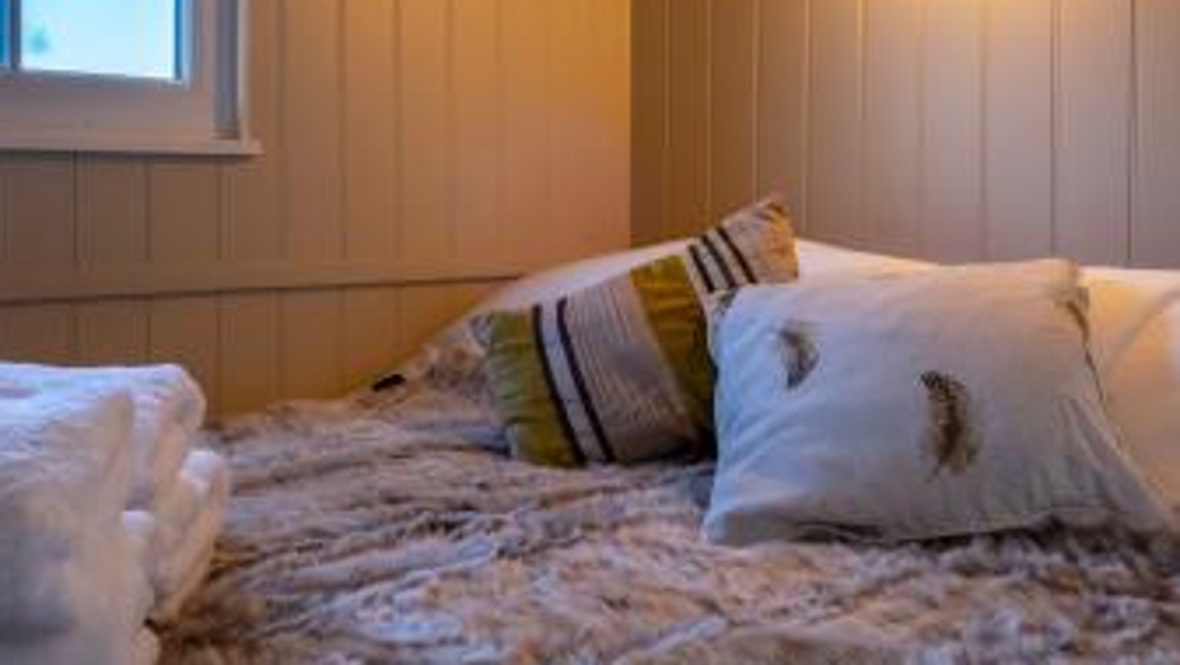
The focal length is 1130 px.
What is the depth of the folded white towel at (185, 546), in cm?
90.0
